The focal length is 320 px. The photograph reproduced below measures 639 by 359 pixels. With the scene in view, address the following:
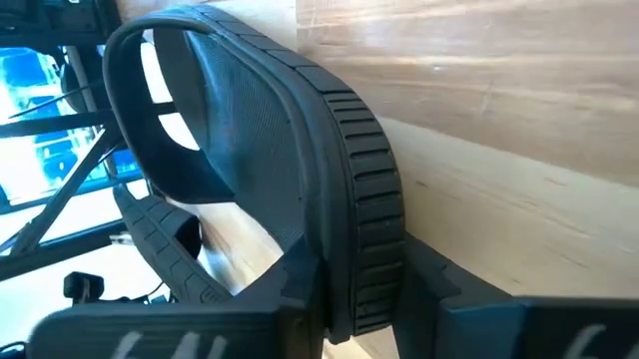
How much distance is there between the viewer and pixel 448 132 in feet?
0.33

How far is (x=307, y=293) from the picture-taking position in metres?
0.06

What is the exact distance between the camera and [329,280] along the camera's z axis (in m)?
0.08

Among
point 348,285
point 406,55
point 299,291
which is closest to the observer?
point 299,291

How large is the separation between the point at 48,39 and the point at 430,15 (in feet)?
1.89

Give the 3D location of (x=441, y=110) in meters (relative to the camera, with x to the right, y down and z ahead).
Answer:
(0.037, -0.022, 0.100)

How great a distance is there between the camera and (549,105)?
76 millimetres

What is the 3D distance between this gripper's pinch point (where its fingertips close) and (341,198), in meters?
0.03

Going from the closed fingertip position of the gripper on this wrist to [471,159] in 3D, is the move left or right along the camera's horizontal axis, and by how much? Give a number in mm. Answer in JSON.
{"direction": "right", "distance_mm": 34}

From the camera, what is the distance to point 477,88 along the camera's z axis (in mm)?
89

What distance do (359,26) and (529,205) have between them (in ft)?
0.27

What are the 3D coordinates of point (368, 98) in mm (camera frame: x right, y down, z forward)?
(17, -31, 123)

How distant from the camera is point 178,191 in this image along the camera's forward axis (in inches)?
8.78

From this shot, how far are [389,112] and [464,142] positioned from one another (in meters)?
0.03

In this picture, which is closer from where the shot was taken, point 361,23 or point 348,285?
point 348,285

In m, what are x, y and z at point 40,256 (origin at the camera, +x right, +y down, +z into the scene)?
(-0.461, 0.123, 0.522)

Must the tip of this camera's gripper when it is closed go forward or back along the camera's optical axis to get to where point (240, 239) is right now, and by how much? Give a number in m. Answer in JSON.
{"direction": "forward", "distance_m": 0.209}

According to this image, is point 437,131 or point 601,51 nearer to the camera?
point 601,51

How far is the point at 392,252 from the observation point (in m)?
0.08

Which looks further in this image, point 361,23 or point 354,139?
point 361,23

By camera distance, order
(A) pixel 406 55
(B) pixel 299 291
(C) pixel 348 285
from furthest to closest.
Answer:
(A) pixel 406 55
(C) pixel 348 285
(B) pixel 299 291

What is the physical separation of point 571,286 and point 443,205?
40 millimetres

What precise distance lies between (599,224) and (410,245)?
43 millimetres

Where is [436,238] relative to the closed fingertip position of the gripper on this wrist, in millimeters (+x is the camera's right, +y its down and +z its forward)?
(30, 2, 7)

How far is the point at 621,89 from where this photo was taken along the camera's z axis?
0.214ft

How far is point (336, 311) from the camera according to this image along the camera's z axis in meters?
0.09

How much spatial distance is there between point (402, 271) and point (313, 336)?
2.8cm
